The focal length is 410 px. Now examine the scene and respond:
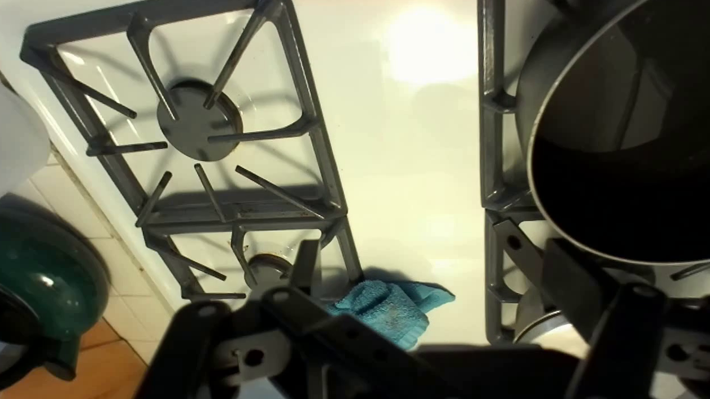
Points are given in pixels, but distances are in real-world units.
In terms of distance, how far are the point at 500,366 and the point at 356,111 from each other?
30.8cm

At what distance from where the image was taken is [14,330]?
0.502 meters

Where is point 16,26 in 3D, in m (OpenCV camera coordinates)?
(-0.304, -0.156, 0.377)

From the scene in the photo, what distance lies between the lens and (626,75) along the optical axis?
1.010ft

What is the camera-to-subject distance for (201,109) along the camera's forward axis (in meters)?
0.394

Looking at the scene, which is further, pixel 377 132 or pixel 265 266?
pixel 265 266

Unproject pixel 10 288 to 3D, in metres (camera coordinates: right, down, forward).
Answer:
(-0.395, 0.103, 0.478)

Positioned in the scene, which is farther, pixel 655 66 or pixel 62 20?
pixel 62 20

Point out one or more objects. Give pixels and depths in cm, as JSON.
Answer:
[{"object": "blue cloth", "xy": [388, 313], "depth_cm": 46.1}]

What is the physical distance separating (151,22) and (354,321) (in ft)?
1.159

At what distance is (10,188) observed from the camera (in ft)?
1.391

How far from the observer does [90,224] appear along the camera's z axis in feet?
1.727

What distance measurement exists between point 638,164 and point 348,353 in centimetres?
34.5

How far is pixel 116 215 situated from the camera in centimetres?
51.1

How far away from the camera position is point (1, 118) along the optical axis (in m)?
0.401

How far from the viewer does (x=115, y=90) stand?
1.365 feet

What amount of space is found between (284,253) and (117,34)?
295 millimetres

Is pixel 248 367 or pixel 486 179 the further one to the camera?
pixel 486 179
